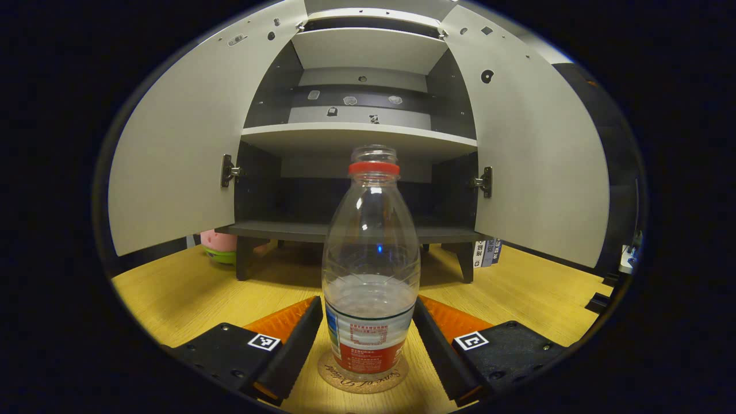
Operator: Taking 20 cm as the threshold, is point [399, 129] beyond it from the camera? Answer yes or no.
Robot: Yes.
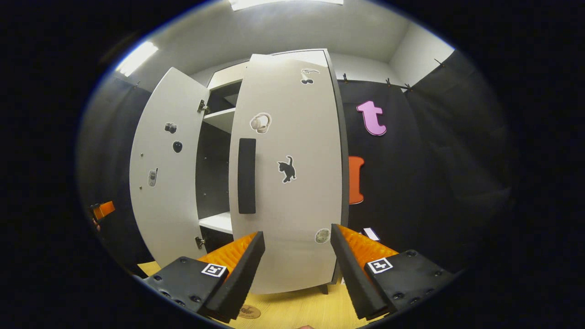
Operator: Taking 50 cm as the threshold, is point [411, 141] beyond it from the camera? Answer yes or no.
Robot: Yes.
